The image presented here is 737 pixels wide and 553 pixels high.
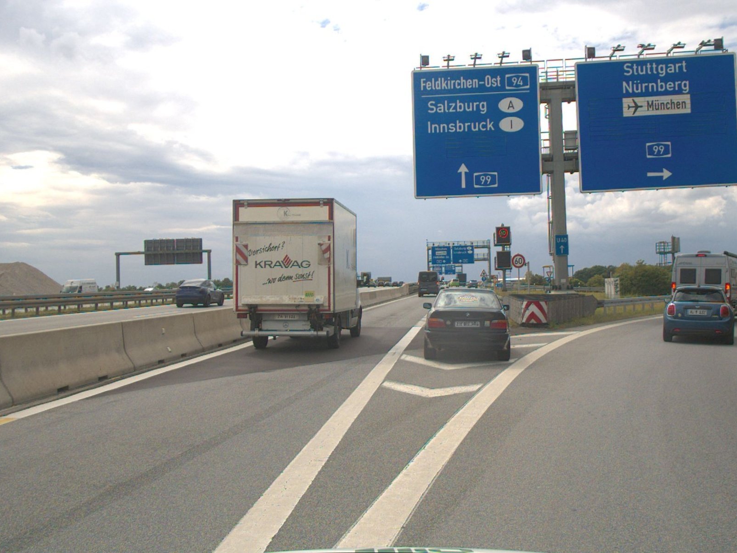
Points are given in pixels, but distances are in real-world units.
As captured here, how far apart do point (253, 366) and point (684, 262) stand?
1969 cm

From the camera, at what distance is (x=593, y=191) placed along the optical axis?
1317 inches

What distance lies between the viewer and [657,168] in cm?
3302

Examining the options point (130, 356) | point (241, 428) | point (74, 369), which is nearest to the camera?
point (241, 428)

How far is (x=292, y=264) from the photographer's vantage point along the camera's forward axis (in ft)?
49.6

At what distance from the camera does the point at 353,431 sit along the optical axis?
25.1 feet

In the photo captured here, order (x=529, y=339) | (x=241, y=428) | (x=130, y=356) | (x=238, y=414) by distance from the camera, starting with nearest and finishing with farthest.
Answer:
(x=241, y=428), (x=238, y=414), (x=130, y=356), (x=529, y=339)

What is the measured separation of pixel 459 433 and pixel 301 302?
7905 mm

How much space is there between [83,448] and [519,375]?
7.23m

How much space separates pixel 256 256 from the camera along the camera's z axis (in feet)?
49.2

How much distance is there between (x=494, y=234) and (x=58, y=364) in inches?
2533

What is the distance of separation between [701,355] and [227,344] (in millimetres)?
10583

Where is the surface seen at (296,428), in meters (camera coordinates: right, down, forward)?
(-0.75, 1.52, 7.81)

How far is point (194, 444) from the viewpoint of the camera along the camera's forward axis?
7.16 metres

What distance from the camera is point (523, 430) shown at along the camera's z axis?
771cm

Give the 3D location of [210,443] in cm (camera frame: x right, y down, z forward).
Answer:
(-150, 151, 707)

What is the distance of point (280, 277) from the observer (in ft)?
49.2

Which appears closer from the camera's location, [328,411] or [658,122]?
[328,411]

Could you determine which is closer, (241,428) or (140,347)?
(241,428)

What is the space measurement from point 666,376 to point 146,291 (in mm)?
46650

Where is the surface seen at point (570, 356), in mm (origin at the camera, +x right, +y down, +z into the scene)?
(4087, 1548, 15055)

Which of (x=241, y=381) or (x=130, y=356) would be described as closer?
(x=241, y=381)

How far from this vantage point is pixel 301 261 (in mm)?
15005
